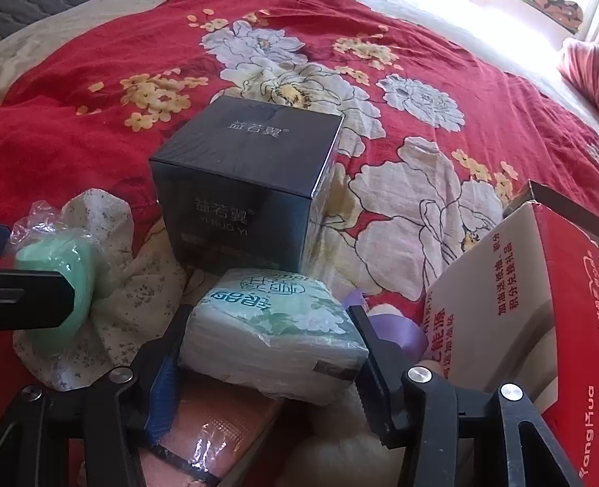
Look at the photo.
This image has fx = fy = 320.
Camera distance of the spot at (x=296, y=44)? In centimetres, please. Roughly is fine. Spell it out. thirty-six centimetres
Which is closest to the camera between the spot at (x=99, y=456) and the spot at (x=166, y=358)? the spot at (x=99, y=456)
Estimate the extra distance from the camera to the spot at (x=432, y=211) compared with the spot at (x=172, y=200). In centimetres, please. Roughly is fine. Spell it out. seven centimetres
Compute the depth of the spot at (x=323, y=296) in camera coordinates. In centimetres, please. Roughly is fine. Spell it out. twelve centimetres
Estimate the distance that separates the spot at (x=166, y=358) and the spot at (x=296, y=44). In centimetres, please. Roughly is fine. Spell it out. forty centimetres
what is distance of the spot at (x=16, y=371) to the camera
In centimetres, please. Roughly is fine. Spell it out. eleven centimetres
